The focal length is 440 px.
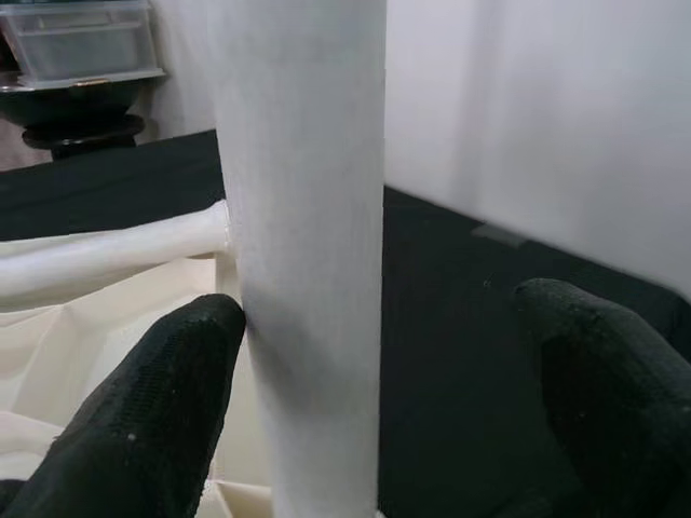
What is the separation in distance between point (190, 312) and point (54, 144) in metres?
1.098

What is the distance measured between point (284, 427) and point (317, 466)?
0.041 feet

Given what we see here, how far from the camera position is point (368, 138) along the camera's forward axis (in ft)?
0.268

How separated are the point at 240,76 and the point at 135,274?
34.3 cm

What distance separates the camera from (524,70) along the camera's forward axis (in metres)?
0.477

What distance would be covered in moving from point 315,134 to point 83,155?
869 mm

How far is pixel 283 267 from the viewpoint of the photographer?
3.43 inches

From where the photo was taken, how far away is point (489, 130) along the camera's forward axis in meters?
0.529

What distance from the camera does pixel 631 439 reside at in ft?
0.206

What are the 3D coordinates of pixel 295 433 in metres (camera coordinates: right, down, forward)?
(-0.013, 0.042, 0.104)

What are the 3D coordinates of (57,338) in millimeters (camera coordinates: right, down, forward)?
(-201, 56, 303)

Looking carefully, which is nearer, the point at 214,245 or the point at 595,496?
the point at 595,496

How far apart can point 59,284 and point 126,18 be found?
831mm

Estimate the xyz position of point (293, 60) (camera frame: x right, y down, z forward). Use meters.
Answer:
(-0.009, -0.032, 0.072)

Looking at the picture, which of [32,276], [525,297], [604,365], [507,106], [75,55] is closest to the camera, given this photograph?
[604,365]

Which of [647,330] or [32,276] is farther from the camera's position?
[32,276]

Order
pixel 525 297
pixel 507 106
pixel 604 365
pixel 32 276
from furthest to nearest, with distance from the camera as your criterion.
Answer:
pixel 507 106 → pixel 32 276 → pixel 525 297 → pixel 604 365

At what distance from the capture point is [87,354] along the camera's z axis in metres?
0.309

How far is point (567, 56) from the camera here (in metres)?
0.441

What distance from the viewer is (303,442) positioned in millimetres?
105

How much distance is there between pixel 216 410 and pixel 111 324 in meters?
0.295

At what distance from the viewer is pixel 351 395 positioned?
0.325ft

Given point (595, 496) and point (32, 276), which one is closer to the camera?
point (595, 496)
